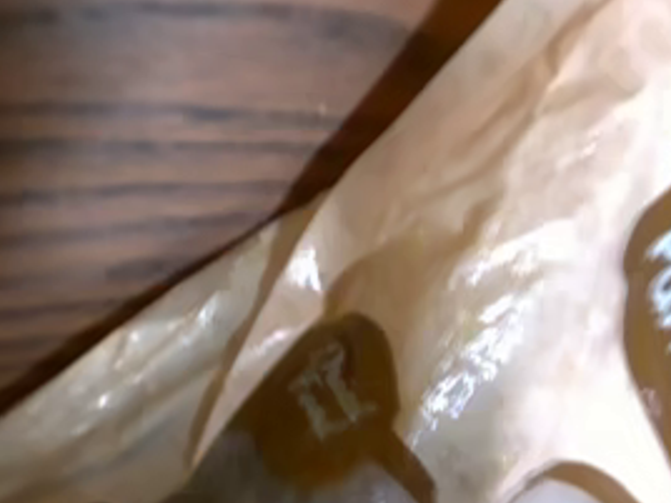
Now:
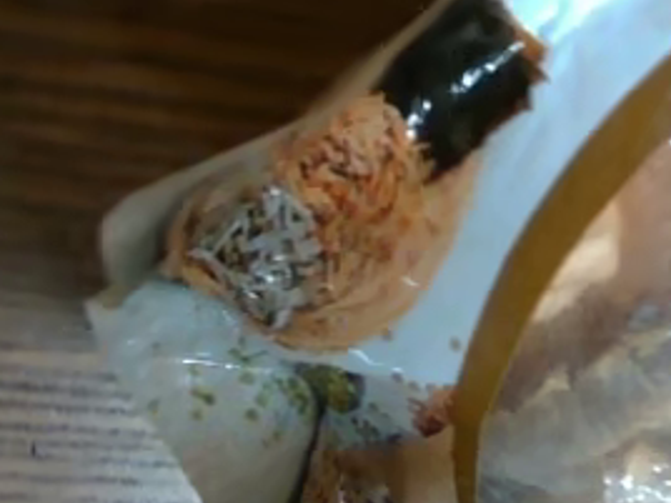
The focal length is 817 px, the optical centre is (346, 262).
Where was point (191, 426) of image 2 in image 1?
out of view
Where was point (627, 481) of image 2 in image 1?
out of view
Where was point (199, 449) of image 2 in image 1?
out of view
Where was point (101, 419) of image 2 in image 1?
out of view
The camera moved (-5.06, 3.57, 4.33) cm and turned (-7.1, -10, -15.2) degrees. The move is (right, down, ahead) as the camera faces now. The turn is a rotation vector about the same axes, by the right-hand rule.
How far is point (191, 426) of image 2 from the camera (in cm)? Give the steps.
In image 1: out of view, so can't triangulate
Depth ≈ 10.6 cm
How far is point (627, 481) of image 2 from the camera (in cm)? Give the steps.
In image 1: out of view, so can't triangulate
Depth ≈ 12.1 cm
